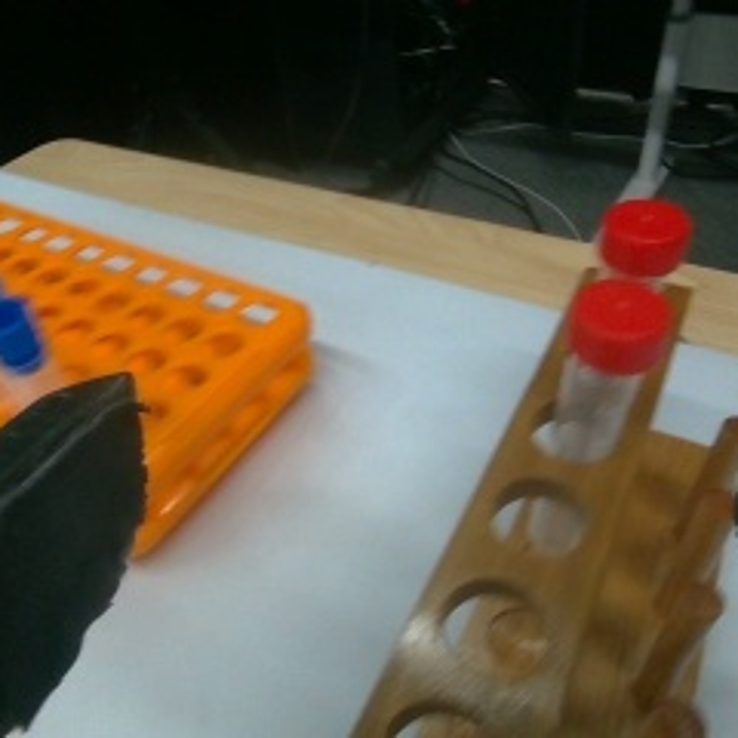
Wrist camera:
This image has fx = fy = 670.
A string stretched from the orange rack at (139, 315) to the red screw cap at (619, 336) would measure 9 in.
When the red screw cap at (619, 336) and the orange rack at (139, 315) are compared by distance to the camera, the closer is the red screw cap.
